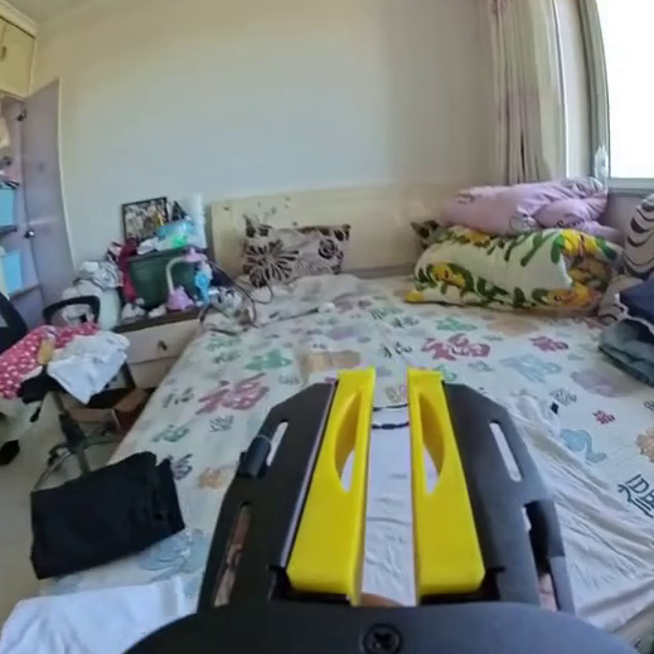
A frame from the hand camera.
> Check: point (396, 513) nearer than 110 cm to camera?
Yes
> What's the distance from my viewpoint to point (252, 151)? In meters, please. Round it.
That's 2.33 m.
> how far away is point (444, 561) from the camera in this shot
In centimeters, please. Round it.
Somewhere near 6 cm.
